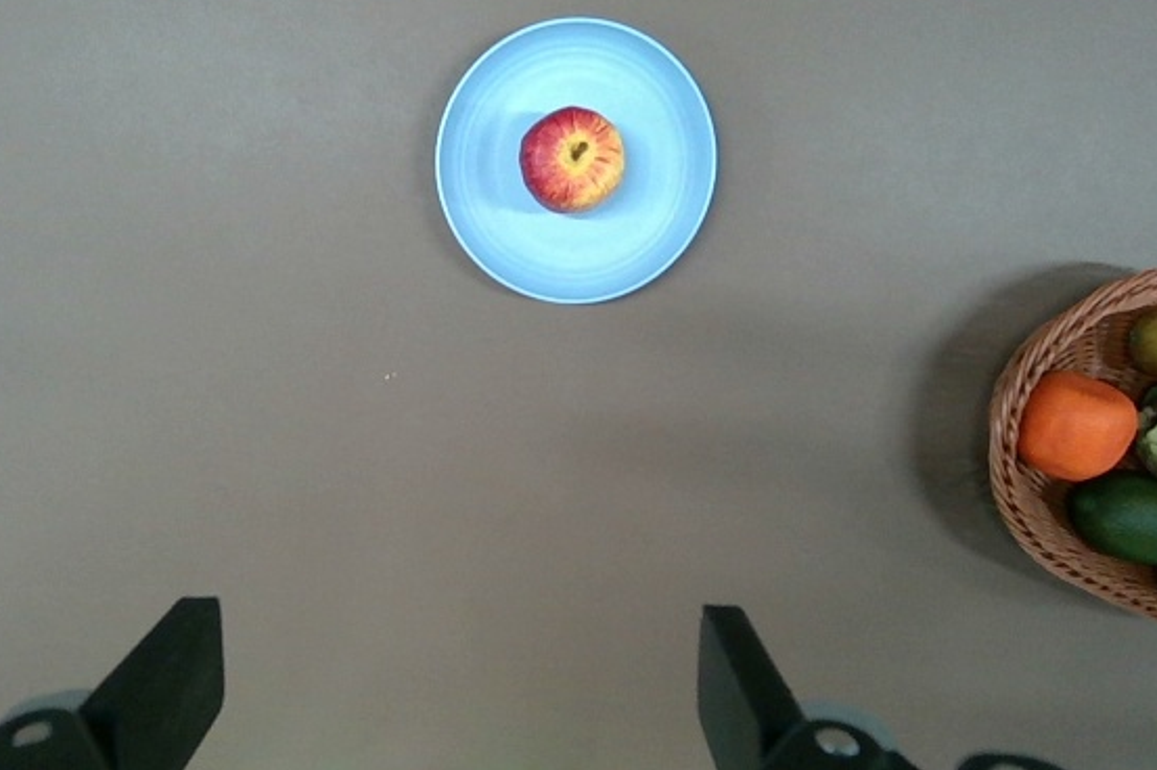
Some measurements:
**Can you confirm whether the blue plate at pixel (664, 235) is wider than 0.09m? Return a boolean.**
True

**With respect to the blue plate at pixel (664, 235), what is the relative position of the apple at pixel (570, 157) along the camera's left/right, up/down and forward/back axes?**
0.07m to the left, 0.04m up, 0.07m back

